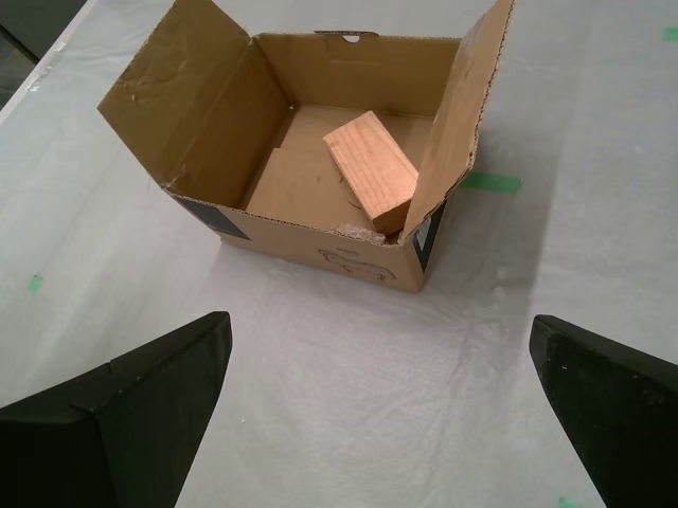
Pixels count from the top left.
The 3D distance between pixel (354,457) and pixel (556,66) comes to 0.443 meters.
Pixel (290,290) sits 0.417 meters from the camera.
Taking depth into account, pixel (290,290) and pixel (154,236) are 0.203 meters apart.
Relative to the camera, pixel (111,370) sits at a depth of 0.072 meters.
In this image, the depth of pixel (241,107) is roughly 0.443 meters.
